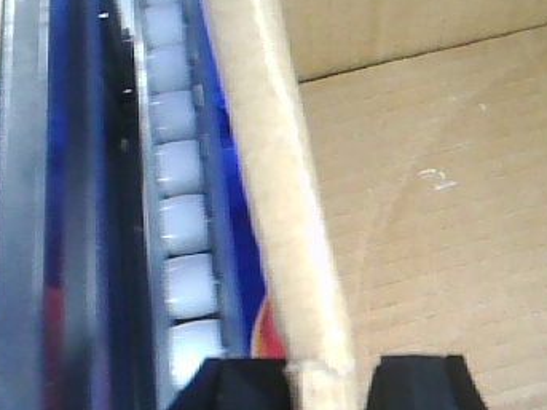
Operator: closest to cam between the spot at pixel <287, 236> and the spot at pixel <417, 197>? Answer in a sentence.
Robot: Of the spot at pixel <287, 236> and the spot at pixel <417, 197>, the lower depth value goes to the spot at pixel <287, 236>.
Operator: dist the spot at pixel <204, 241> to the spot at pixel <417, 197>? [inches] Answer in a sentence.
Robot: The actual distance between the spot at pixel <204, 241> and the spot at pixel <417, 197> is close to 5.7 inches.
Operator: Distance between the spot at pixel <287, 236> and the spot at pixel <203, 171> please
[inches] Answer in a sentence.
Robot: Taking depth into account, the spot at pixel <287, 236> and the spot at pixel <203, 171> are 13.4 inches apart.
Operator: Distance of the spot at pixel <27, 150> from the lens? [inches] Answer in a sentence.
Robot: The camera depth at the spot at pixel <27, 150> is 15.9 inches.
